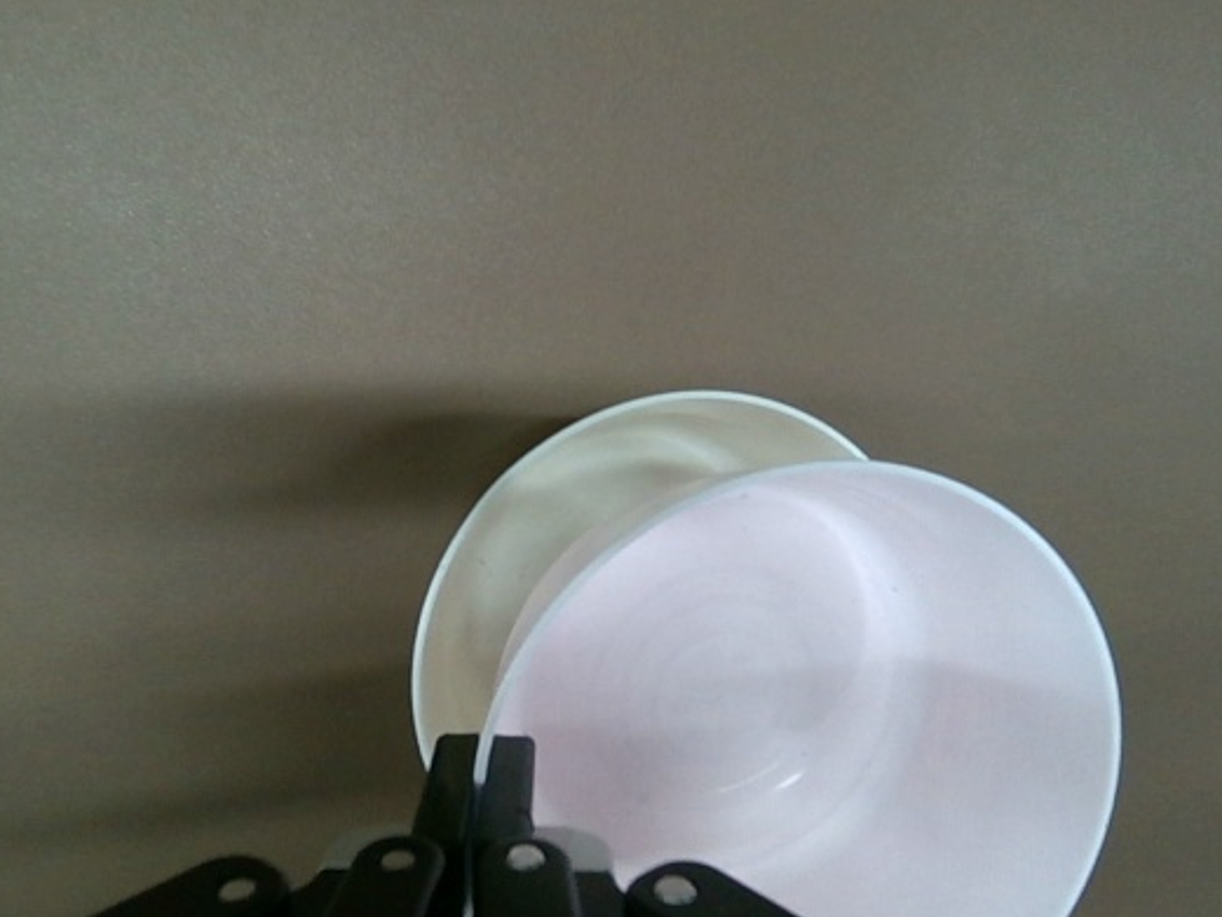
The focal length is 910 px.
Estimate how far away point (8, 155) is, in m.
0.196
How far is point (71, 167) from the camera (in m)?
0.199
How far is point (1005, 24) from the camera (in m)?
0.245
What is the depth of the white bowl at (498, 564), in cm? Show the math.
Physical span ≈ 10.6 cm
Edges: (414, 654), (769, 402)
Span in the image = √((769 − 414)² + (654 − 402)²) = 435 px
Depth = focal length × physical span / span in the image = 910 × 10.6 / 435 = 22.2 cm
